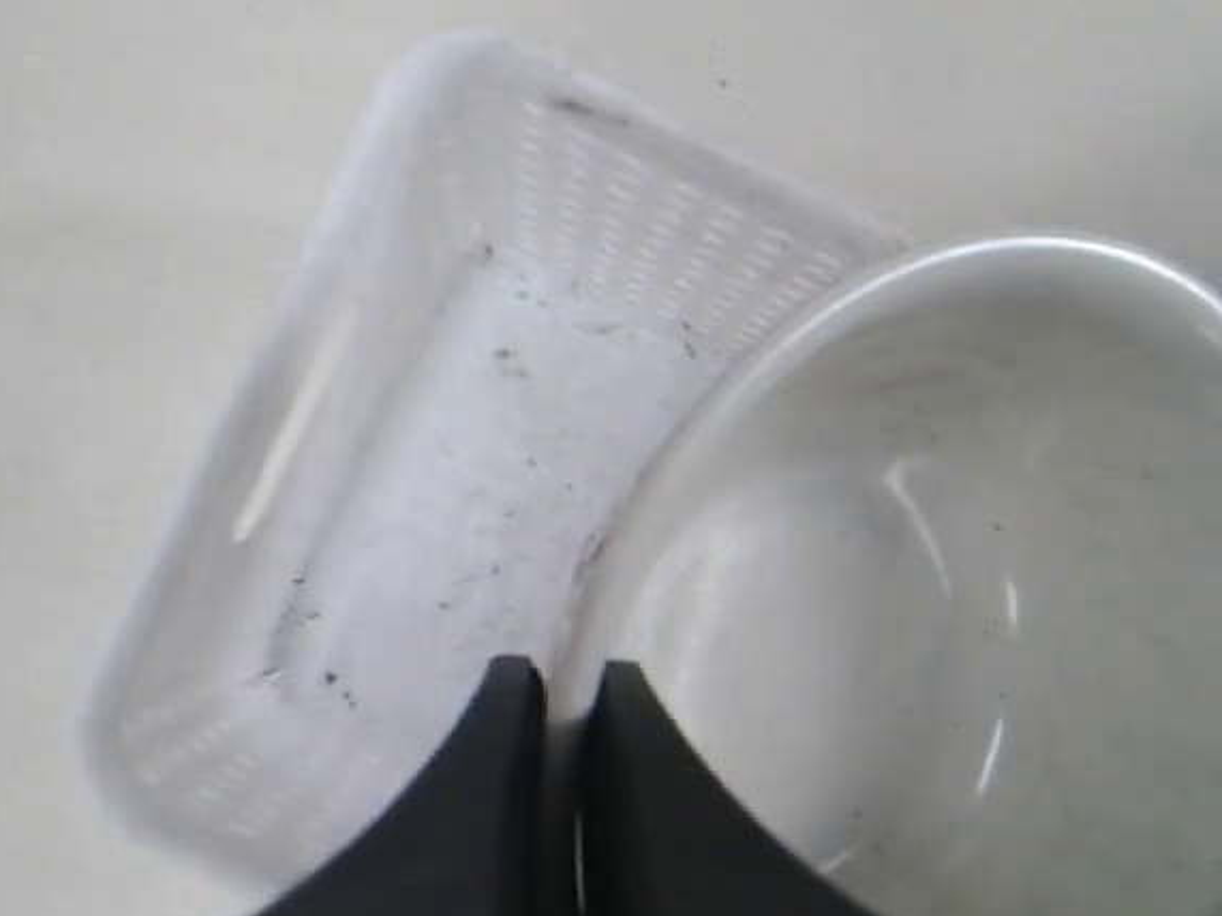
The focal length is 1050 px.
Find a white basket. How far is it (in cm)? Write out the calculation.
Location: (533, 272)
Edge pixels: (273, 883), (662, 123)
Size in pixels = sqrt((662 - 273)^2 + (883 - 123)^2) = 854 px
True size ≈ 21.7 cm
Depth = focal length * true size / size in pixels = 1050 * 21.7 / 854 = 26.7 cm
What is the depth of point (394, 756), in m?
0.267
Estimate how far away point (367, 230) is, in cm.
27.3
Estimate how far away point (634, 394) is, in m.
0.273
